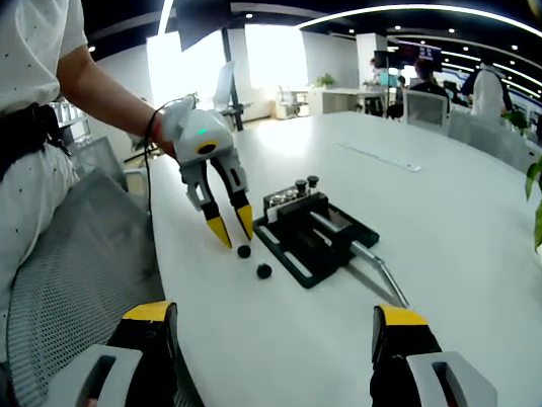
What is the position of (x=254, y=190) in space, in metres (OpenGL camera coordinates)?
(-0.034, 0.026, -0.448)

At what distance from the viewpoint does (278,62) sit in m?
4.373

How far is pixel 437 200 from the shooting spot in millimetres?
344

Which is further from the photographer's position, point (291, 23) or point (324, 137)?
point (291, 23)

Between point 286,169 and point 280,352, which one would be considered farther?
point 286,169

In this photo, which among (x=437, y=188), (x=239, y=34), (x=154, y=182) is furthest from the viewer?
(x=239, y=34)

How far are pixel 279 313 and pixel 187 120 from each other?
244 millimetres

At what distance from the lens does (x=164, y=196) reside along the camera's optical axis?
474 mm

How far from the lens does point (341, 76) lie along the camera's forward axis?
16.692 ft

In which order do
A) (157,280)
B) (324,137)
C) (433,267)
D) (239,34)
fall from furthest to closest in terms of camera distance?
(239,34) → (324,137) → (157,280) → (433,267)

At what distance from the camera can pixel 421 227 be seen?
0.958 ft

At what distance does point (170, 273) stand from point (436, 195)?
0.515 metres

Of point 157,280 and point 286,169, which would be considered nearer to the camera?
point 157,280

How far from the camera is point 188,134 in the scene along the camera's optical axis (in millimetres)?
225

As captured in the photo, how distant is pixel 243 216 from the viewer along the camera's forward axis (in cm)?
29.6

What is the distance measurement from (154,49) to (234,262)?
507.3 cm

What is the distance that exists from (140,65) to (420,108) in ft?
16.265

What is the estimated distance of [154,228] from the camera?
368 millimetres

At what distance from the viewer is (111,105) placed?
252 millimetres

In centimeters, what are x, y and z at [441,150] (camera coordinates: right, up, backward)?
(62.4, 19.5, -58.9)

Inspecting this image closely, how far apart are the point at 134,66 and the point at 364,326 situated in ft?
17.105

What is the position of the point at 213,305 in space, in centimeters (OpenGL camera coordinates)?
(-6.8, -12.0, -22.6)

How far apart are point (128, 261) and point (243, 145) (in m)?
0.563
